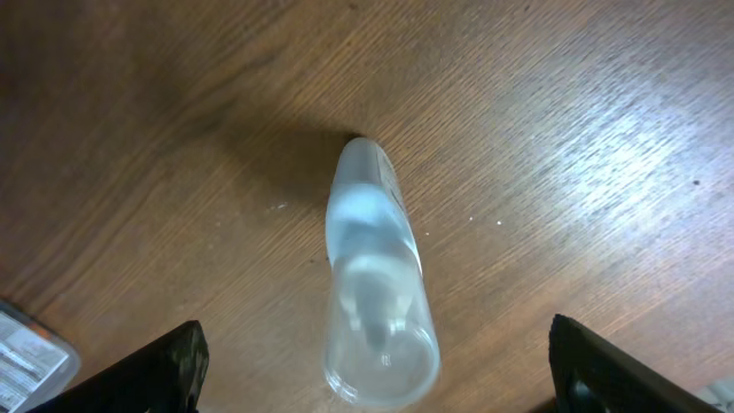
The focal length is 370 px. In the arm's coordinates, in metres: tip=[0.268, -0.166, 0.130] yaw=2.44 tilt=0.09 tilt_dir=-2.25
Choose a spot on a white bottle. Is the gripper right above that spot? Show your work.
White bottle: pixel (379, 345)
Going straight down, the gripper lands at: (363, 295)
Gap right in the image ≈ 0.005 m
Gap up in the image ≈ -0.013 m
Image right, in the arm's axes = (cos(yaw), sin(yaw)) = (cos(2.44), sin(2.44)) = (-0.764, 0.645)
Image up, in the arm's axes = (-sin(yaw), cos(yaw)) = (-0.645, -0.764)
Move = gap right × image right + gap up × image up = 0.005 × (-0.764, 0.645) + (-0.013) × (-0.645, -0.764) = (0.005, 0.013) m
New position = tip + move = (0.268, -0.166) + (0.005, 0.013) = (0.273, -0.153) m
Length of the move = √(0.005² + 0.013²) = 0.014 m
Lined up (within 0.02 m)? 0.014 < 0.02, so yes
